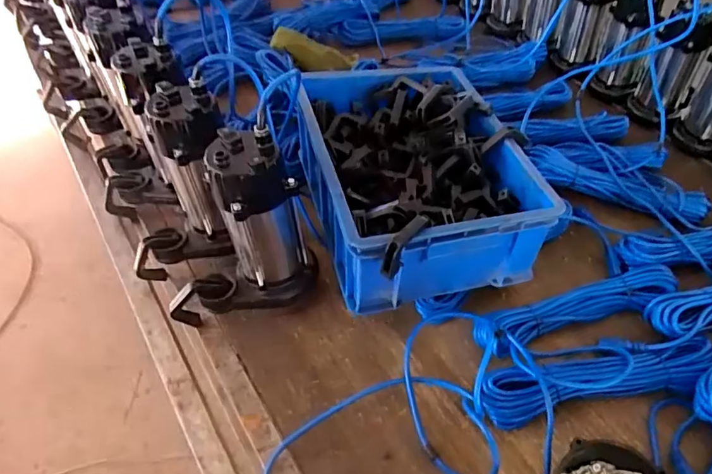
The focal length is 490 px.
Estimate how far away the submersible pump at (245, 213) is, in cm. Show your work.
Edge pixels: (241, 130), (198, 328)
Physical size ≈ 27.1 cm
Size in the image = √((241 − 198)² + (328 − 130)²) = 203 px
Depth = focal length × physical size ÷ size in the image = 490 × 27.1 ÷ 203 = 65.4 cm
